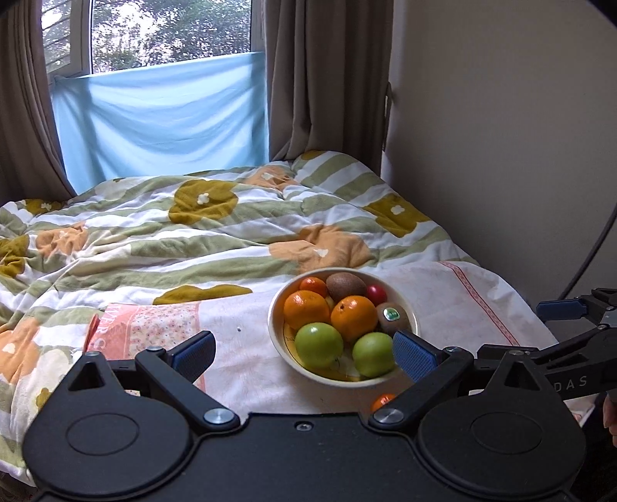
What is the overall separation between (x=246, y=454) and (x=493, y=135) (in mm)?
1113

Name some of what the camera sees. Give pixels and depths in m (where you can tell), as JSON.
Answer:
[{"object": "wall", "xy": [501, 155], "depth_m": 0.767}, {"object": "cream bowl", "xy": [276, 328], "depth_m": 0.355}, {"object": "small tangerine", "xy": [382, 402]}, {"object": "striped quilt", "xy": [193, 232], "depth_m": 0.851}, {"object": "pink floral towel", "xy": [154, 328], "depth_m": 0.371}, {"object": "small red fruit", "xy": [376, 294]}]

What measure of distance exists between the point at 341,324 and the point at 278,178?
3.142ft

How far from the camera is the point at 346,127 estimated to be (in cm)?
133.0

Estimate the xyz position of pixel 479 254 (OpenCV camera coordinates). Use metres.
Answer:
(0.686, -0.051, 0.977)

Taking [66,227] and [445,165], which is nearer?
[66,227]

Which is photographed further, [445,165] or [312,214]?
[445,165]

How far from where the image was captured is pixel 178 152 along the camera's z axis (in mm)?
1328

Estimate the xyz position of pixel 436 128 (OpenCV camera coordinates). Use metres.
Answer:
(0.567, -0.596, 1.038)

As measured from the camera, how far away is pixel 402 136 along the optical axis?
4.160ft

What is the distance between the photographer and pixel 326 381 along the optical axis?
0.962 ft

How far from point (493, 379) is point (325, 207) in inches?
35.87

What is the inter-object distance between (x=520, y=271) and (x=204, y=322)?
3.211 feet

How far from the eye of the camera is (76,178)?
1.17 metres

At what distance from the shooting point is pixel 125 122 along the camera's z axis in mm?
1127

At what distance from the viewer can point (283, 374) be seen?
0.34 m

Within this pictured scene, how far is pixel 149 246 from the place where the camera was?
2.541 feet

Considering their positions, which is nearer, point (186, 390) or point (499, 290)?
point (186, 390)
